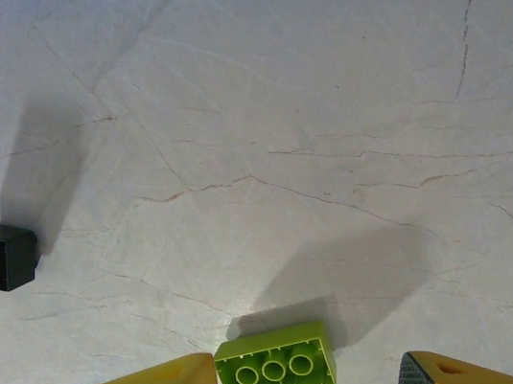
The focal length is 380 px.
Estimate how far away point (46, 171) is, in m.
0.215
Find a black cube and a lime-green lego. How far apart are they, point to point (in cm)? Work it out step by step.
Black cube: pixel (17, 241), depth ≈ 21.0 cm
Lime-green lego: pixel (284, 361), depth ≈ 20.9 cm
Offset across the image ≈ 16.4 cm
Depth offset = 21.0 − 20.9 = 0.1 cm
Distance = √(offset across the image² + depth offset²) = √(16.4² + 0.1²) = 16.4 cm
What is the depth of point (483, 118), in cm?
18.6
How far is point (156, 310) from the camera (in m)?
0.231
